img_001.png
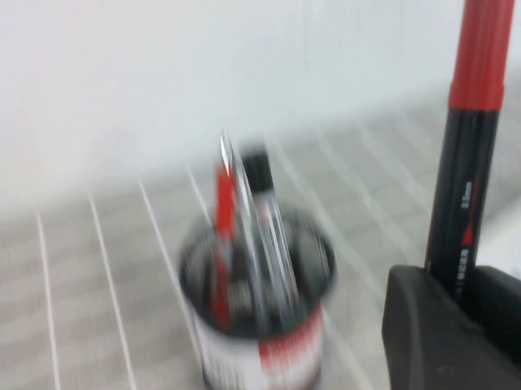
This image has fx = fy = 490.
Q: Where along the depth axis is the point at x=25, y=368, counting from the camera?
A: Roughly 14.8 in
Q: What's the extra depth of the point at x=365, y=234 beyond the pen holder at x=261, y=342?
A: Roughly 7.4 in
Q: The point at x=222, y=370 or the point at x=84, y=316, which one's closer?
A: The point at x=222, y=370
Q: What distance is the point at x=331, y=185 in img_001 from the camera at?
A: Roughly 20.9 in
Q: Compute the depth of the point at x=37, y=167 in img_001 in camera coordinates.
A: Roughly 18.4 in
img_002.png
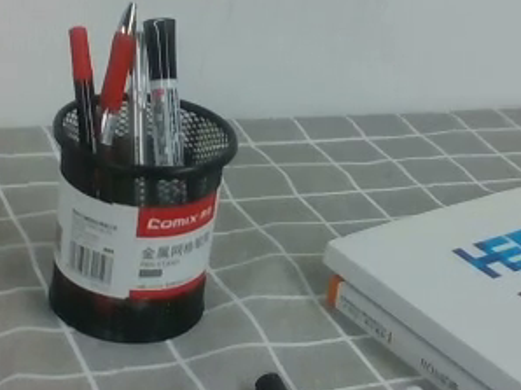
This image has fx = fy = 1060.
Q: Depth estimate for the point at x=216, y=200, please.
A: Roughly 20.8 in
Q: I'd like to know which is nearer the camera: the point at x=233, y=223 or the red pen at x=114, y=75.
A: The red pen at x=114, y=75
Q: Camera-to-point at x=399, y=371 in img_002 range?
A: Roughly 21.4 in
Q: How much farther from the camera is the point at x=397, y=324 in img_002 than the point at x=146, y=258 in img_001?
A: 3.6 in
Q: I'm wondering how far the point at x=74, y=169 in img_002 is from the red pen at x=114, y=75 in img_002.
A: Roughly 2.1 in
